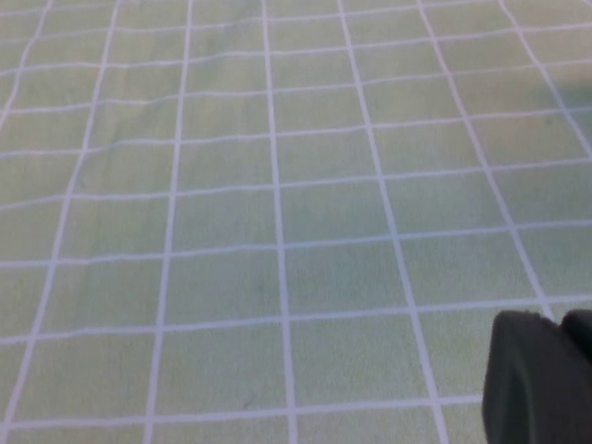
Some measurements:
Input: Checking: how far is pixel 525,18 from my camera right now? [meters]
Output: 0.443 meters
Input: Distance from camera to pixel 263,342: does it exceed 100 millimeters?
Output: yep
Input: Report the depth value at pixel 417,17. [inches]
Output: 17.9 inches
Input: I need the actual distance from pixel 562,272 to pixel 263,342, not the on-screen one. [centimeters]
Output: 12.2 centimeters
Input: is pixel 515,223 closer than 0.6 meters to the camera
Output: yep
